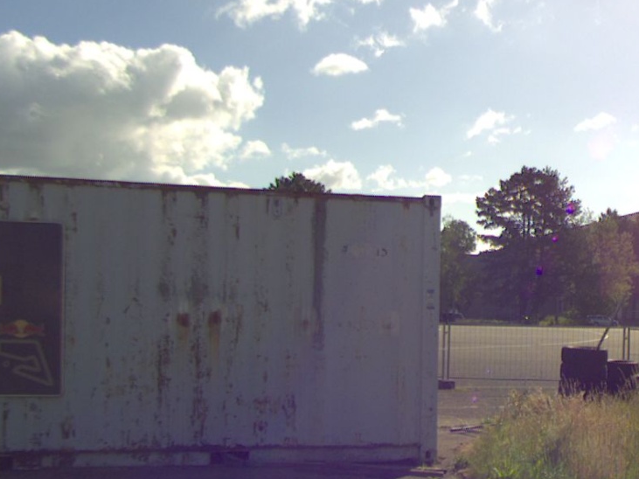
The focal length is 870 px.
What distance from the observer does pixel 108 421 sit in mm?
8393

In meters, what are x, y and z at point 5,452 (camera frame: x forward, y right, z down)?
(8.38, -2.76, 1.87)

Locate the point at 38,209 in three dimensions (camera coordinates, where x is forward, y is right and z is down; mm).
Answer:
(8468, -2433, -226)

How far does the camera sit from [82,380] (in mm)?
8427

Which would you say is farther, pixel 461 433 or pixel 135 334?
pixel 461 433

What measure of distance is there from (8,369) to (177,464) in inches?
65.6

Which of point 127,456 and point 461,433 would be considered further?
point 461,433

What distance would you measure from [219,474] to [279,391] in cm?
105

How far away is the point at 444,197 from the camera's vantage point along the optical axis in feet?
28.7

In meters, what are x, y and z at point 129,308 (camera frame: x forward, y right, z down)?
(8.47, -1.69, 0.63)

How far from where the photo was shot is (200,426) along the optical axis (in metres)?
8.42

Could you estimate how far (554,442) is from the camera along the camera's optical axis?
761cm

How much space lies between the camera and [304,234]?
8.66 metres

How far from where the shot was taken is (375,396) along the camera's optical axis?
28.1 ft

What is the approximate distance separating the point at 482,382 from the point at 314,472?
30.9ft

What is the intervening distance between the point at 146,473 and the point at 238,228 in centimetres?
230

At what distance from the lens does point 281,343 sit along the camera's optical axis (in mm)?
8572

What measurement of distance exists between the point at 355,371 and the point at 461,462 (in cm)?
137

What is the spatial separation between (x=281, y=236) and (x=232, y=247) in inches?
18.6

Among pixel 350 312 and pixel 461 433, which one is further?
pixel 461 433

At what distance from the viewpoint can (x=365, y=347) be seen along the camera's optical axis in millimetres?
8598
